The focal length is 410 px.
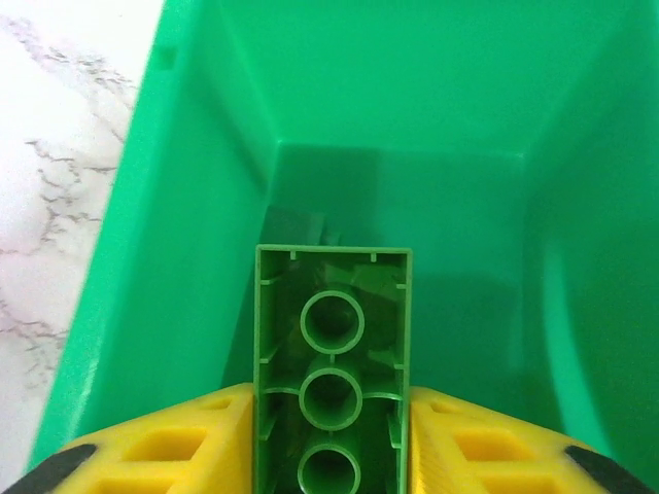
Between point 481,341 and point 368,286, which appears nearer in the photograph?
point 368,286

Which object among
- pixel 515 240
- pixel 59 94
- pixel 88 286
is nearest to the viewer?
pixel 88 286

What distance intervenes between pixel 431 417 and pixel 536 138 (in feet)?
0.359

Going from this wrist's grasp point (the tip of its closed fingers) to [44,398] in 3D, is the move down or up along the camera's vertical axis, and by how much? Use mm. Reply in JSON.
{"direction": "down", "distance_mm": 21}

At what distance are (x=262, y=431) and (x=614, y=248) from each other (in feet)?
0.292

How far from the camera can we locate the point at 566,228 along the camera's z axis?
0.117 m

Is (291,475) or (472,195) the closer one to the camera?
(291,475)

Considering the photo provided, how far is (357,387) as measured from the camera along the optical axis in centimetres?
8.3

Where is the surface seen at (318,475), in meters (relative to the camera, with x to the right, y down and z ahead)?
(-0.002, 0.050, 0.089)

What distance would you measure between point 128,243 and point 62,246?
116mm

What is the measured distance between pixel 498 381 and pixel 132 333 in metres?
0.114

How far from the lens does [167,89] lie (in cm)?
9.0

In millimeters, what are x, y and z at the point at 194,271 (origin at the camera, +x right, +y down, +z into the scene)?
(-35, 5, 104)

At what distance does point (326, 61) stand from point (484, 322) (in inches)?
3.95

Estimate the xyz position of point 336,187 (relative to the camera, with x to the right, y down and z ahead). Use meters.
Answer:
(0.003, -0.025, 0.161)

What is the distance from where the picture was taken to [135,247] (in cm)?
8.1

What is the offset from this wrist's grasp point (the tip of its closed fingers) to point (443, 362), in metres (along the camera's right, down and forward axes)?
(0.039, 0.003, 0.047)

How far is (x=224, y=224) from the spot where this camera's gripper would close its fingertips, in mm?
60

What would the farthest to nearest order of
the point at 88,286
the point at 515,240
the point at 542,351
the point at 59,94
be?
the point at 59,94, the point at 515,240, the point at 542,351, the point at 88,286

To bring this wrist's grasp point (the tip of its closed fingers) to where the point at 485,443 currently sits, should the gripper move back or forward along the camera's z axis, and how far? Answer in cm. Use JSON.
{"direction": "back", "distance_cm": 2.2}

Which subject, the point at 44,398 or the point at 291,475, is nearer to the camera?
the point at 291,475

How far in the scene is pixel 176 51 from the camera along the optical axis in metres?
0.093

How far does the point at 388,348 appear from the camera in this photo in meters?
0.091

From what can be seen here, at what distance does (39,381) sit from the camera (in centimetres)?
15.6

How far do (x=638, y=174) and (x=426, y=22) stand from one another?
6.2cm

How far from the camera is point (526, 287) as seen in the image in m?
0.140

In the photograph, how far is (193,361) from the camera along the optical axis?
4.16 inches
